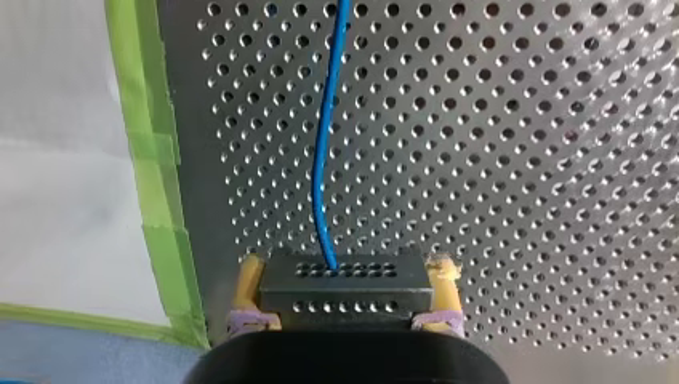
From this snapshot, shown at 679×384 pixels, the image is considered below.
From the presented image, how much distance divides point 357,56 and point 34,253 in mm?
365

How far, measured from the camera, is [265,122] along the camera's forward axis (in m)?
0.357

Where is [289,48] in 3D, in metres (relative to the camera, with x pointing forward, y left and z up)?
(0.322, 0.035, 0.105)

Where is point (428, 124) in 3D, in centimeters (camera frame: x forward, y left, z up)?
(33.5, -6.0, 5.7)

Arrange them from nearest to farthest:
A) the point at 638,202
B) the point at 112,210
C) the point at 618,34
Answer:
1. the point at 618,34
2. the point at 638,202
3. the point at 112,210

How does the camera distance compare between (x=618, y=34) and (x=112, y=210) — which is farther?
(x=112, y=210)

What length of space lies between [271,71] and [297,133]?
0.048 meters

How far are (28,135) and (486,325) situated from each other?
0.413 metres

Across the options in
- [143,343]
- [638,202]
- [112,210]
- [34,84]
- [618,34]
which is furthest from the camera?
[143,343]

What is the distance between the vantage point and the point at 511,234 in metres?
0.366

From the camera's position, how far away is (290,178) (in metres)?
0.378

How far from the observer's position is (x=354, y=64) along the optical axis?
32.0cm

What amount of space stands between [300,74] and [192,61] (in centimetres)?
7.6

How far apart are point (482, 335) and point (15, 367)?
525 mm

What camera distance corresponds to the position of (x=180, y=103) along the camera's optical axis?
14.09 inches

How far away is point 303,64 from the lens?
0.327 meters

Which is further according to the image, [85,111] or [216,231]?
[216,231]

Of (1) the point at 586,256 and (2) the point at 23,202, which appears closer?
(1) the point at 586,256

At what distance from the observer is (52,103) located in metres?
0.373

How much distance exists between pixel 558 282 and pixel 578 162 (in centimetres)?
10.4

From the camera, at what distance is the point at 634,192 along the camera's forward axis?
332mm

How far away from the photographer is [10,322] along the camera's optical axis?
0.518m

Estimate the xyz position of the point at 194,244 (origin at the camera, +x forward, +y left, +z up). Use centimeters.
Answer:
(43.1, 13.1, -3.4)
